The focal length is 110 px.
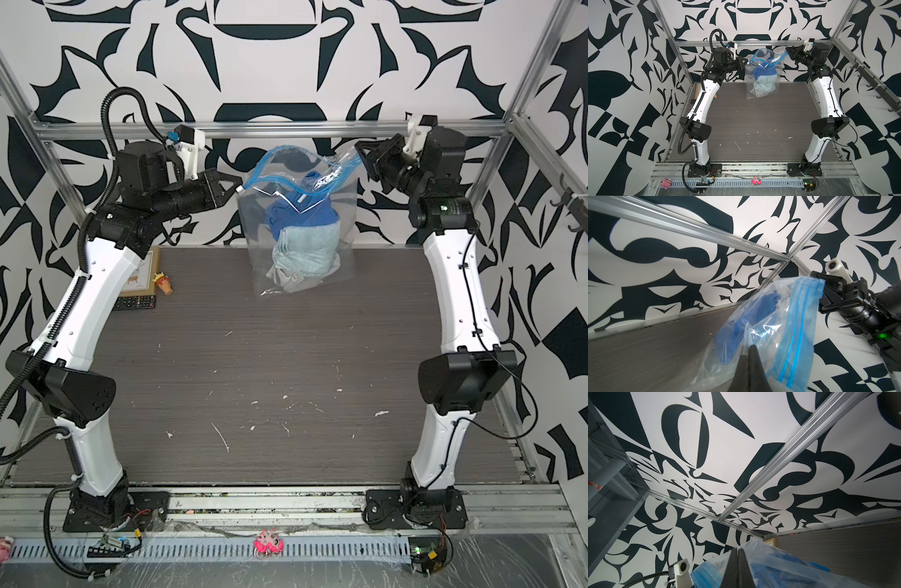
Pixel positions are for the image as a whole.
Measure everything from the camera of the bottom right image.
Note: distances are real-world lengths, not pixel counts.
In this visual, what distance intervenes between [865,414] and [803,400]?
4.45 inches

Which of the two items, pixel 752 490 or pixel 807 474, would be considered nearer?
pixel 807 474

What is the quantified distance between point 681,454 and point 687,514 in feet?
1.799

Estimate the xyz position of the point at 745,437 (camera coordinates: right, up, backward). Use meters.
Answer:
(0.017, 0.129, -0.284)

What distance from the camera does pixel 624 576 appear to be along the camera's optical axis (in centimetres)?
58.0

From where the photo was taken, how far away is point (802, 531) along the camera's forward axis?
61.9 cm

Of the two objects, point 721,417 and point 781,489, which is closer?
point 721,417

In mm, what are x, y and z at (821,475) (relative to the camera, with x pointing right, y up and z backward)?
(252, 43, -332)

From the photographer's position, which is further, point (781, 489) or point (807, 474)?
point (781, 489)

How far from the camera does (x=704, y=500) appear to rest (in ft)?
2.224

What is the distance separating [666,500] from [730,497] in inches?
20.42

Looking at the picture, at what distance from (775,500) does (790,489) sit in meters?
0.104

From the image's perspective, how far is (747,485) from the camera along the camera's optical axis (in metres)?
0.437

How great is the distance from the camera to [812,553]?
1.709ft

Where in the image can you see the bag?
(774, 563)

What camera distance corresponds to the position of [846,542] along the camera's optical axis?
0.420 metres

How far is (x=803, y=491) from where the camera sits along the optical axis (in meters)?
0.410

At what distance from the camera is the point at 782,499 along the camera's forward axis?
0.486 metres
